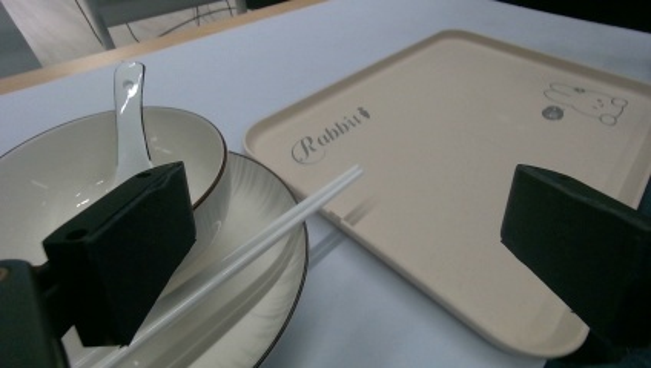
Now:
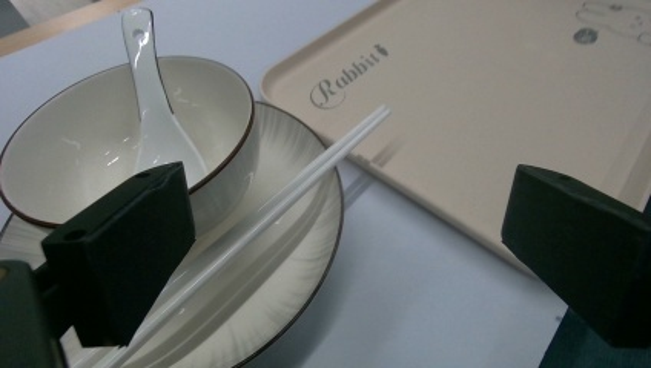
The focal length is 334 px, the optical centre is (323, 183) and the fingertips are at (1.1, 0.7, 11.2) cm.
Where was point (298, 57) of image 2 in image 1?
[284, 114]
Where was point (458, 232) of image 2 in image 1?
[426, 296]
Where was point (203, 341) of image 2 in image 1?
out of view
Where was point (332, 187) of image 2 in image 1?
[299, 243]
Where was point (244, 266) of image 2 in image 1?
[202, 318]
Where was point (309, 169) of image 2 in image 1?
[282, 219]
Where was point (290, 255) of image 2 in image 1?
[252, 309]
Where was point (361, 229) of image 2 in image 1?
[326, 287]
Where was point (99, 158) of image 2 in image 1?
[68, 200]
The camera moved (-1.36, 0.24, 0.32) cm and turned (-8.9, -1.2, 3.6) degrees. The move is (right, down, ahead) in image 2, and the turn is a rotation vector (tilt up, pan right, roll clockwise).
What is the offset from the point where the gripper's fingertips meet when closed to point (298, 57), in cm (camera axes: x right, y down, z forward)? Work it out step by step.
Same point in image 1: (284, 114)
Lens distortion: small
Without the rotation = (284, 114) rotated by (8.9, 1.2, -3.6) degrees = (283, 60)
Shift in x = 283 - 298 = -15 px
Pixels from centre = 283 - 323 = -40 px
Depth = (focal length * move right - pixels from centre * move ahead) / shift = (334 * (-1.36) - (-40) * 0.32) / (-15) = (-454.24 - (-12.8)) / (-15) = -441.44 / (-15) = 29.4 cm
Right of the camera = (x - centre x) * depth / focal length = (298 - 323) * 29.4 / 334 = -2.2 cm
Down from the camera = (y - centre y) * depth / focal length = (57 - 183) * 29.4 / 334 = -11.1 cm
Offset = (right, down, depth) - fingertips = (-2.2, -11.1, 29.4) - (1.1, 0.7, 11.2) = (-3.3, -11.8, 18.2) cm
If I closed now, would that point be between the fingertips? no
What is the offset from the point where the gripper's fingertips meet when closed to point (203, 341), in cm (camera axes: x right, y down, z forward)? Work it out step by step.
Same point in image 1: out of view, so can't triangulate
Estimated depth: about 15.8 cm
Right of the camera: about -5.8 cm
Down from the camera: about 7.6 cm
Offset = (right, down, depth) - fingertips = (-5.8, 7.6, 15.8) - (1.1, 0.7, 11.2) = (-6.9, 6.9, 4.6) cm
If I closed now, would that point be between the fingertips? no
